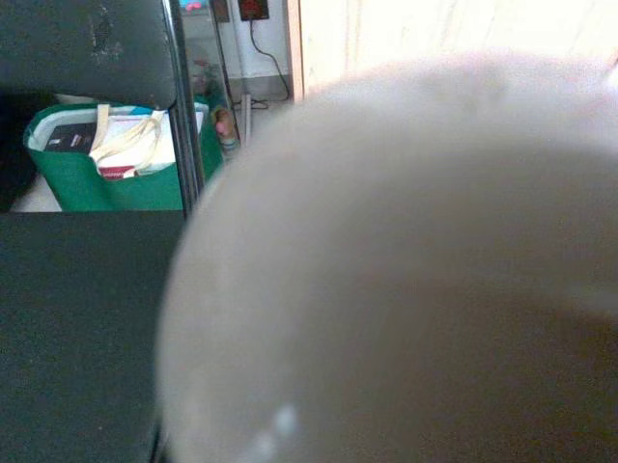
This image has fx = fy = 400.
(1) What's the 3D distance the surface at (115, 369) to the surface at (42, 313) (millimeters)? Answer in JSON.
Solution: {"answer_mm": 110}
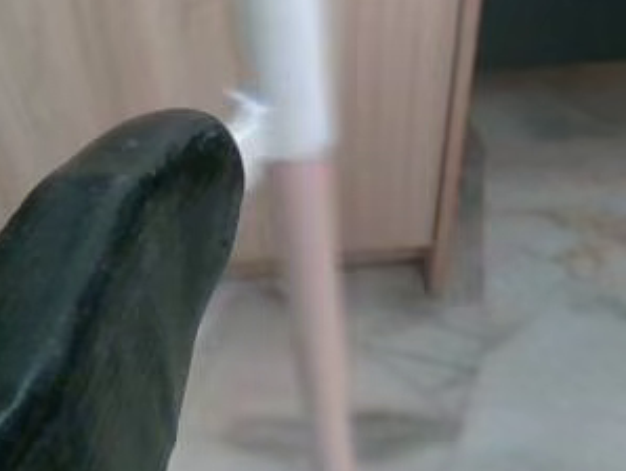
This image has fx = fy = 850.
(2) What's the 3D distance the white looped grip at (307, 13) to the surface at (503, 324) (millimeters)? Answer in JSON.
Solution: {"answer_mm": 873}
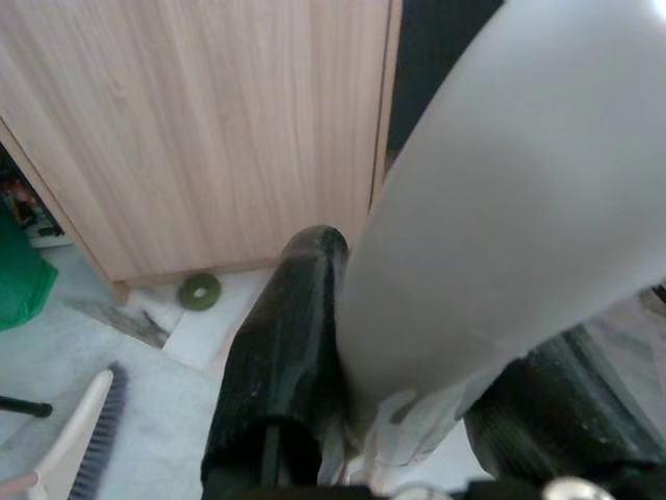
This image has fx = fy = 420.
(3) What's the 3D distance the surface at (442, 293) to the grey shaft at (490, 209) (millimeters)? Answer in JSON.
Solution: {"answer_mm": 16}
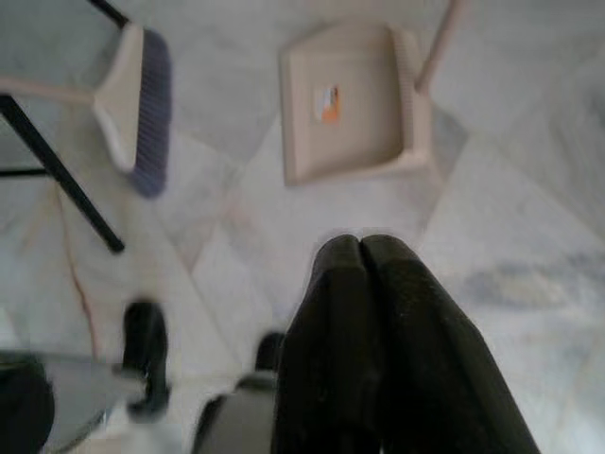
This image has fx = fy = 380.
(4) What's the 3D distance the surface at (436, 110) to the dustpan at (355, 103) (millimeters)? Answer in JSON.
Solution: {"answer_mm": 145}
